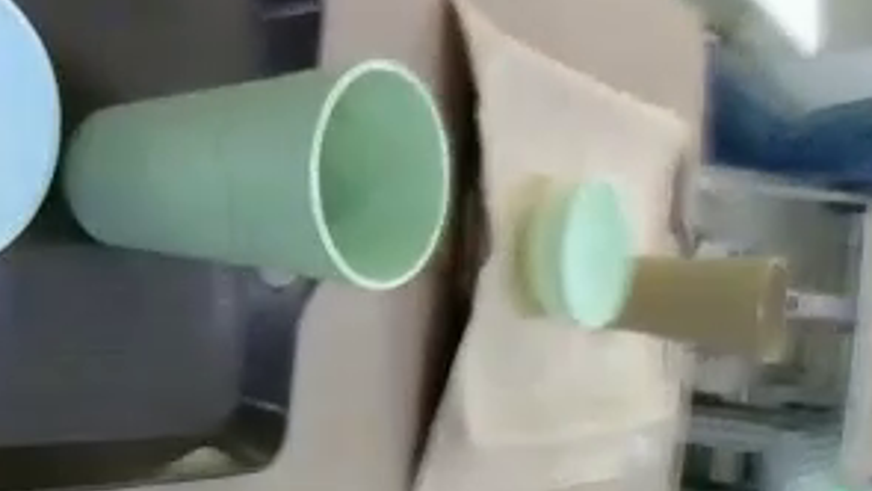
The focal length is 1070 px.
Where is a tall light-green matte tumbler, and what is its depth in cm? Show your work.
Pixel: (273, 158)
Opposite edges: (258, 84), (258, 267)
Apparent span = 267 - 84 = 183 px
Actual span ≈ 7.0 cm
Distance = focal length × actual span / apparent span = 1070 × 7.0 / 183 = 40.9 cm
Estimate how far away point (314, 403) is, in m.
0.648
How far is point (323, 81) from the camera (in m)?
0.377
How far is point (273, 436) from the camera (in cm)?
58.6
